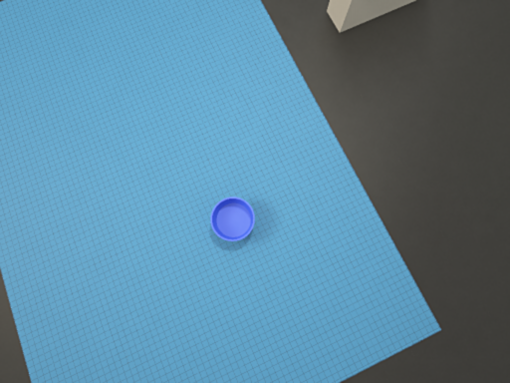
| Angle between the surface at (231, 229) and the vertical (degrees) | 89 degrees |
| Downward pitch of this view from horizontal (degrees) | 79 degrees |
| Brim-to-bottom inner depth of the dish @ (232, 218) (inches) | 0.7 inches |
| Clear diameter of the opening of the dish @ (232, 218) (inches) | 2.3 inches |
